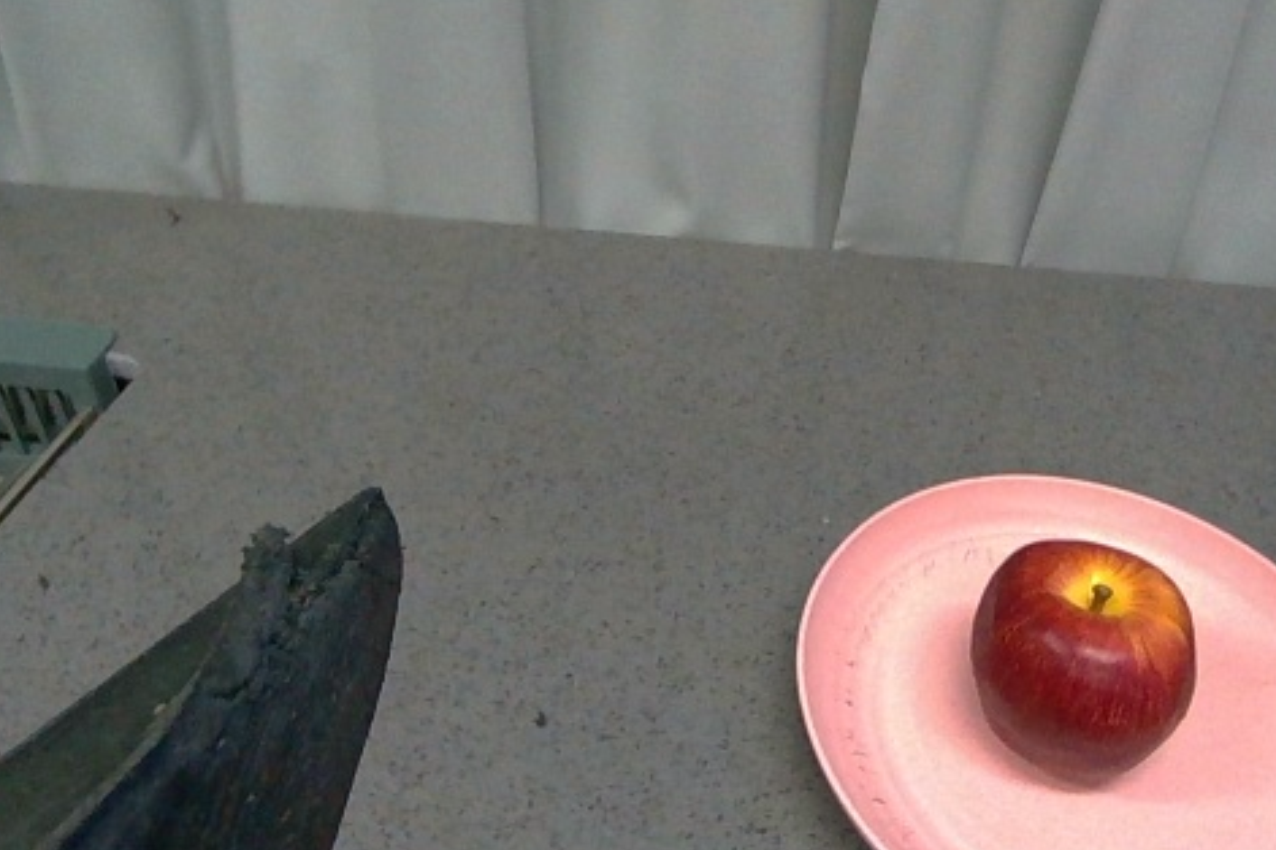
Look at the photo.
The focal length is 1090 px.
**Is the apple narrow enough for a 6 centimetres grip?
1: Yes 2: No**
2

**Without touching the camera, which way should the apple be moved sideways so that it's centred horizontally in the frame?
1: right 2: left**
2

